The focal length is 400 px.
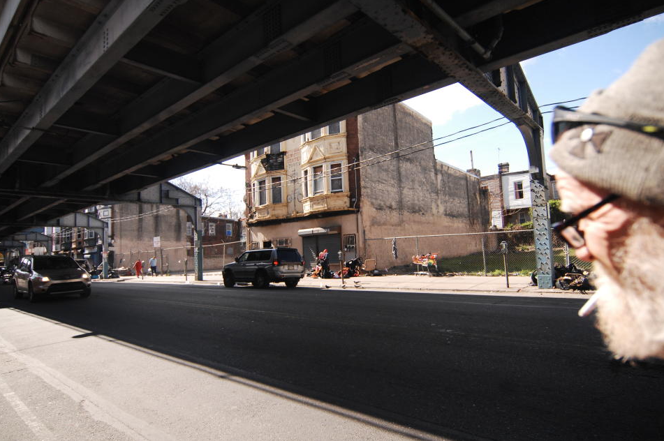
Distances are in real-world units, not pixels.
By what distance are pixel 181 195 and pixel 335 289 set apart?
47.7 feet

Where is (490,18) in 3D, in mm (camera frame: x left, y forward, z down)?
(-3030, 7577, -3865)

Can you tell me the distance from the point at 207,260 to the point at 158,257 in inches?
226

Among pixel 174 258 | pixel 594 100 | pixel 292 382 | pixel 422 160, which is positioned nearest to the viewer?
pixel 594 100

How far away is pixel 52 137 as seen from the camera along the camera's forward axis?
1368 cm

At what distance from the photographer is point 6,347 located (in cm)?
724

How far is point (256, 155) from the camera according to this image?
30.4 metres

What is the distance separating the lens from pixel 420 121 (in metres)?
33.0

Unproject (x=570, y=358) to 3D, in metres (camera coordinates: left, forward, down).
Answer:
(-3.05, 5.06, 1.76)

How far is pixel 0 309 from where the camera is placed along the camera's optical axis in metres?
13.1

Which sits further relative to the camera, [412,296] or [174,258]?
[174,258]

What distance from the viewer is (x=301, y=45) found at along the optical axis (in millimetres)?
8695

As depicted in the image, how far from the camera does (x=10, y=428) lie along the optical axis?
150 inches

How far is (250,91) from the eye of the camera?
33.2 ft

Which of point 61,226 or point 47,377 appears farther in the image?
point 61,226

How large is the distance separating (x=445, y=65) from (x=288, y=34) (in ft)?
9.92

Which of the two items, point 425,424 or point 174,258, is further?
point 174,258

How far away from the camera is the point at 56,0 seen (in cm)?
642

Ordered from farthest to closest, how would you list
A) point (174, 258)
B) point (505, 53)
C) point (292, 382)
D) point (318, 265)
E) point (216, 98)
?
point (174, 258) > point (318, 265) > point (216, 98) > point (505, 53) > point (292, 382)

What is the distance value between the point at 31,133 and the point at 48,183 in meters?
8.33

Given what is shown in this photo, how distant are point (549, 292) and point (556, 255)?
1095 cm

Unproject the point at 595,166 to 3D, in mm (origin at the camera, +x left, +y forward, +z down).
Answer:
(-653, 984, -134)

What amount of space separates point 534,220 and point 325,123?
7.85 metres
